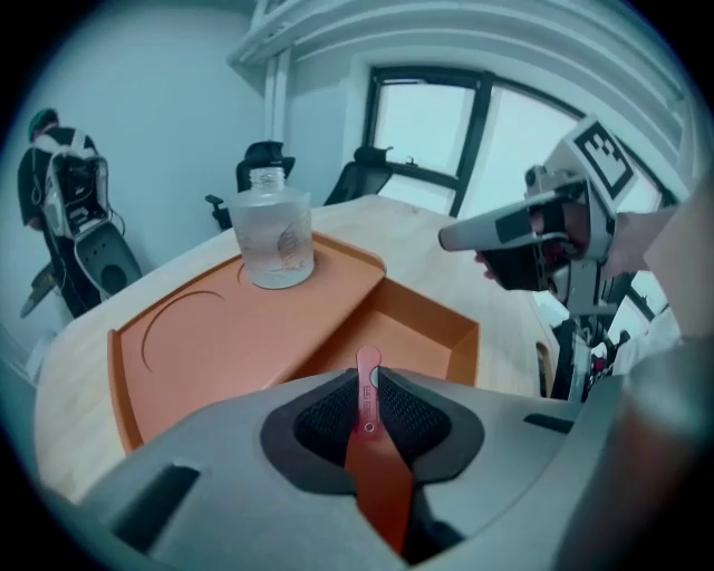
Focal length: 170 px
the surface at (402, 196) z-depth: 135.6 cm.
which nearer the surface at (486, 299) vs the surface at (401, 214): The surface at (486, 299).
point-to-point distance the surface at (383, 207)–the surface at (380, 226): 23.7 cm.
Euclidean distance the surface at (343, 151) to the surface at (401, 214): 98.0 cm.
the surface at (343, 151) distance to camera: 112.2 cm.
